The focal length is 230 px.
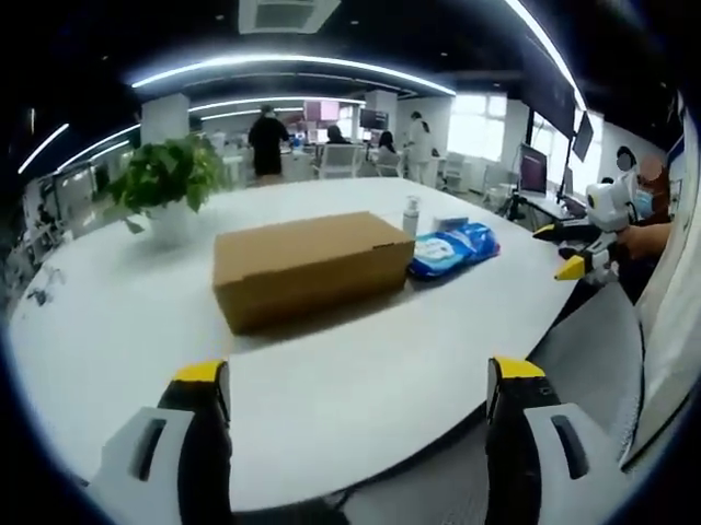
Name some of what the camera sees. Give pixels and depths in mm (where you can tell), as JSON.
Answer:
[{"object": "white round table", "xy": [163, 339]}, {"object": "brown cardboard shoe box", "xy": [310, 266], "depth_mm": 283}, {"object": "potted plant", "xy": [163, 181]}]

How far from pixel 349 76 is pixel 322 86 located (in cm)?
109.3

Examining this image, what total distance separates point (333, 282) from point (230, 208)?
660mm

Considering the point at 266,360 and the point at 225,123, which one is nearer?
the point at 266,360

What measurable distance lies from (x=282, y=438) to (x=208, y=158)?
63.8cm

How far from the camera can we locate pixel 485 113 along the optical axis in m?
3.943

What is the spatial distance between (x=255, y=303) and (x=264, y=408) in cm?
13.1

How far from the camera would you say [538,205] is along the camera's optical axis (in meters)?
0.740

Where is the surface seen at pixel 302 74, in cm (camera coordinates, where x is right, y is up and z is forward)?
(-126.3, 414.7, 381.8)

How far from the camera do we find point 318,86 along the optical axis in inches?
190.58

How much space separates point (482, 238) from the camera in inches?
19.43

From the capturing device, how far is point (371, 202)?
838 millimetres

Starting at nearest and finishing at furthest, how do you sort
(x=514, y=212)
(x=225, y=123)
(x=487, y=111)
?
(x=514, y=212), (x=487, y=111), (x=225, y=123)

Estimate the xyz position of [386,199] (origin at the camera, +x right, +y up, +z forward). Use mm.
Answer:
(106, 242, 894)

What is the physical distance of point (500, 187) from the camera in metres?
2.221

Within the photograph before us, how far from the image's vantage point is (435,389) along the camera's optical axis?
0.747 feet

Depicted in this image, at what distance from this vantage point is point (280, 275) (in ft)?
0.880

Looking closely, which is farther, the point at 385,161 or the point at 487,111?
the point at 487,111
